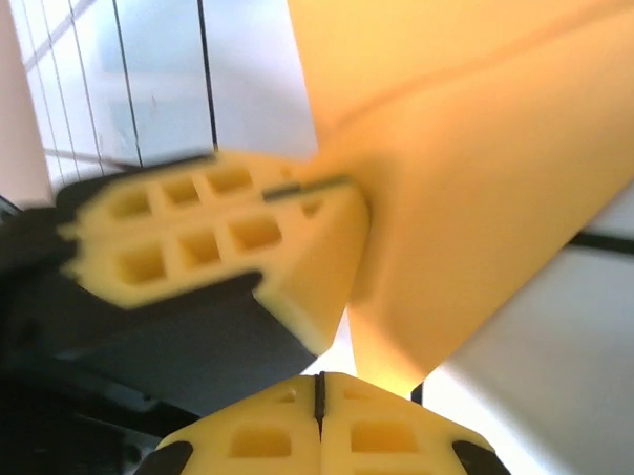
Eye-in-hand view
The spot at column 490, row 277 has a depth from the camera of 8.5 centimetres.
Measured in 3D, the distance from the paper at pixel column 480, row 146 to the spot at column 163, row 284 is 6.6 centimetres.
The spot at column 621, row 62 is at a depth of 6.2 centimetres.
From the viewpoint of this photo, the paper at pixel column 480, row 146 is 8.0 centimetres away.
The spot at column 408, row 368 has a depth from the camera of 10.8 centimetres.
